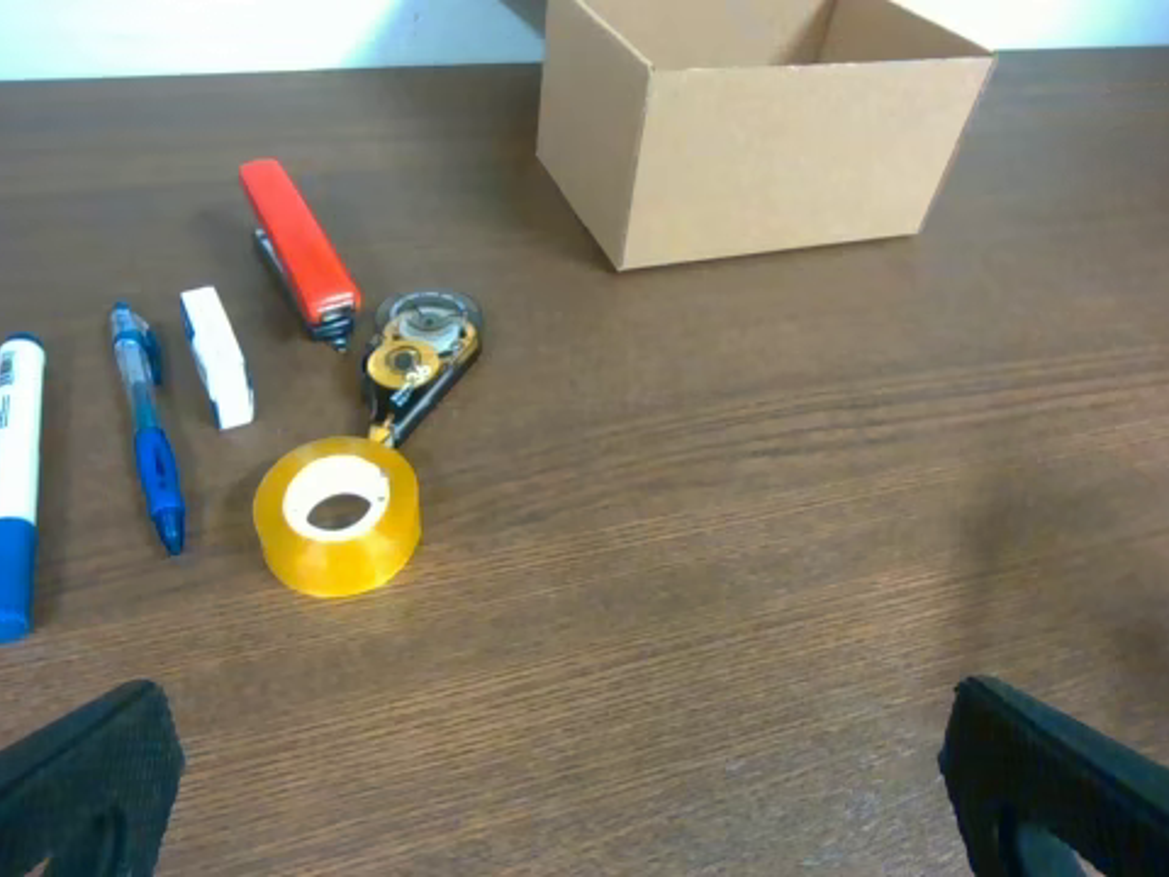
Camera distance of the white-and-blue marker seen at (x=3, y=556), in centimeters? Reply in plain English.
I'd say 24.2 cm.
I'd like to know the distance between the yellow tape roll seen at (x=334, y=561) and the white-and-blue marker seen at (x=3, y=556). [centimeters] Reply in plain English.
I'd say 10.1 cm.
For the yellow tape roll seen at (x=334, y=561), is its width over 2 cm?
yes
